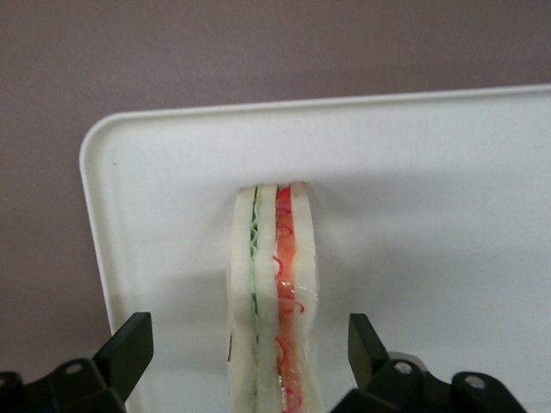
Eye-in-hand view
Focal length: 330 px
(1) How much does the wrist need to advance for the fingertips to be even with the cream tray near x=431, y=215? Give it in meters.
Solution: Around 0.082 meters
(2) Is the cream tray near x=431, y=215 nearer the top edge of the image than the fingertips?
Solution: Yes
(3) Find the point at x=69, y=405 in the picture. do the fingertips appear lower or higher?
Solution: Higher
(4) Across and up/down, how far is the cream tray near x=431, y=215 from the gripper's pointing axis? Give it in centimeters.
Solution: Right: 12.3 centimeters, up: 3.6 centimeters
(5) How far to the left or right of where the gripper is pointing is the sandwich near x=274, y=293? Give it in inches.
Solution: Right: 0.4 inches
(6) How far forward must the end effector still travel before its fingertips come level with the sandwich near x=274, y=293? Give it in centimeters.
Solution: Around 0.9 centimeters
